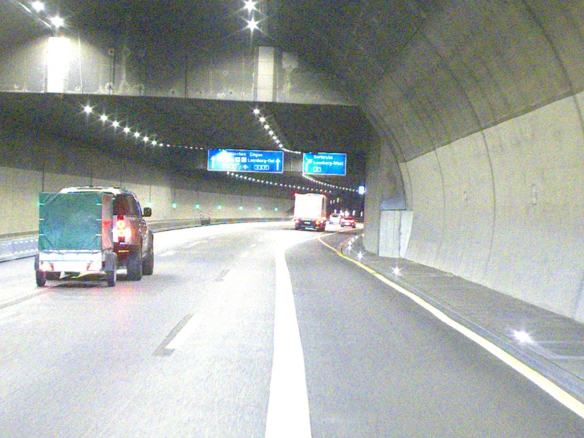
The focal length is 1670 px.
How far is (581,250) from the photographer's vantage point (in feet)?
78.3

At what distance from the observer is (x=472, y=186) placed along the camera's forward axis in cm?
3880

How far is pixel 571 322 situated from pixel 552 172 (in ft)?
12.6

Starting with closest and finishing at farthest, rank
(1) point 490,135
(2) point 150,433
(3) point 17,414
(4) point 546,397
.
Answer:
(2) point 150,433 → (3) point 17,414 → (4) point 546,397 → (1) point 490,135

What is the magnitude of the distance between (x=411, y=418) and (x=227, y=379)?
319 cm

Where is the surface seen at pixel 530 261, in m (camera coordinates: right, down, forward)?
(4.11, 0.72, 28.81)

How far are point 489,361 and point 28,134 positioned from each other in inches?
2331

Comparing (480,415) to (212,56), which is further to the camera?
(212,56)

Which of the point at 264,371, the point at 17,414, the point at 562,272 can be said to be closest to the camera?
the point at 17,414

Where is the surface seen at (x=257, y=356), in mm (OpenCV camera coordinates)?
(-368, 1457, 17889)

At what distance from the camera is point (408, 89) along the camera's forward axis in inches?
1672

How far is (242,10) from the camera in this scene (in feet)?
173

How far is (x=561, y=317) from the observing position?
79.3ft

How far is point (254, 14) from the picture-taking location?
2050 inches

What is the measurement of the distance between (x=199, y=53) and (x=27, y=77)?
19.1 feet

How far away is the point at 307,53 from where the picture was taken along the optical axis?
2202 inches

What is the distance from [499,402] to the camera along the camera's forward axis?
13.8 m

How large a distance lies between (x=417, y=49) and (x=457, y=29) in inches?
255

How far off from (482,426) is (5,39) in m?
42.5

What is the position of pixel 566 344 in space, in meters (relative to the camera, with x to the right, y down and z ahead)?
(3.17, 1.45, 19.35)

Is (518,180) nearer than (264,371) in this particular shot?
No

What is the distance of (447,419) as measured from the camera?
12.8 m

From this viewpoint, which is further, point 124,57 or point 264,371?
point 124,57
